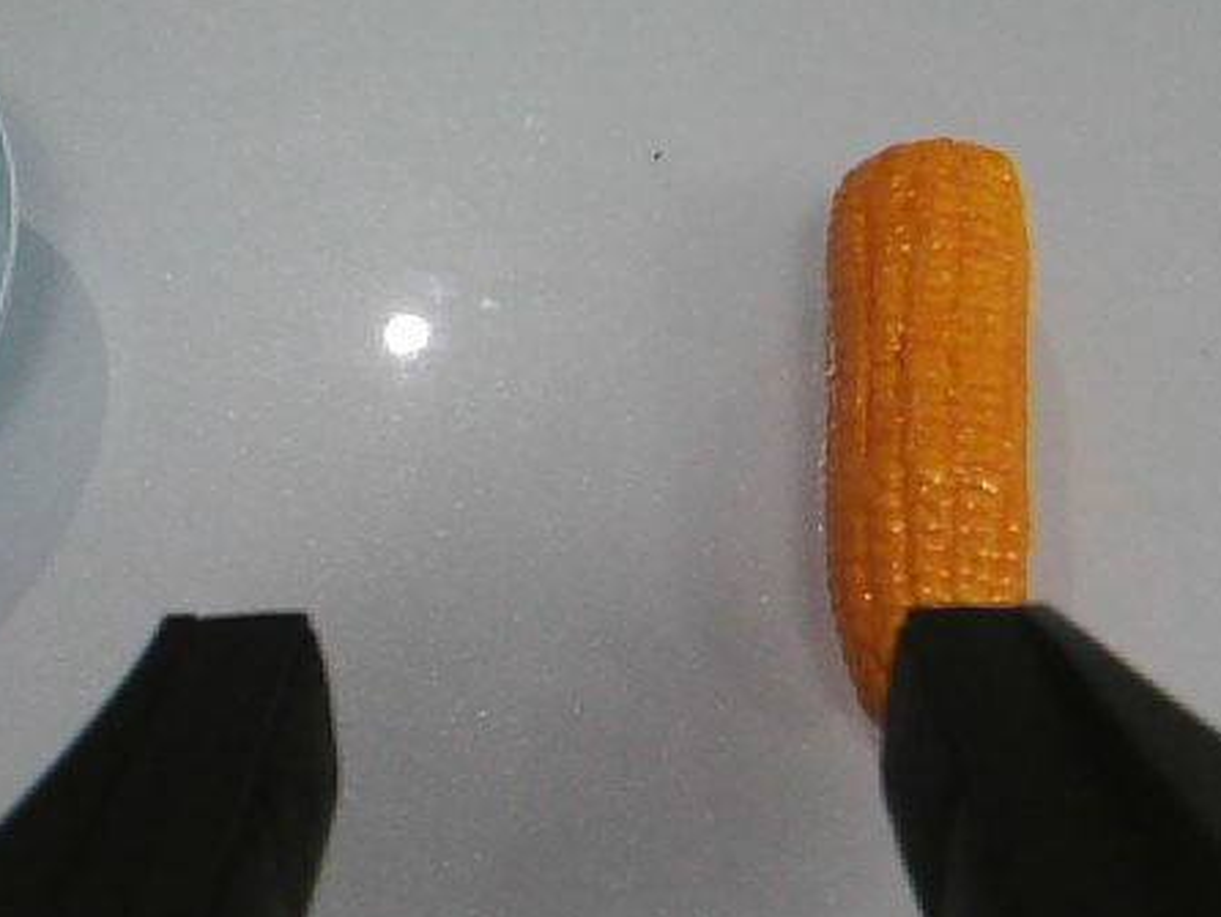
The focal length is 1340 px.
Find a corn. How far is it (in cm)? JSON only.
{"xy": [926, 244], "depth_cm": 28.9}
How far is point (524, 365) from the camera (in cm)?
33.2
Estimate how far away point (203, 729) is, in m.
0.095
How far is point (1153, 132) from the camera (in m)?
0.352
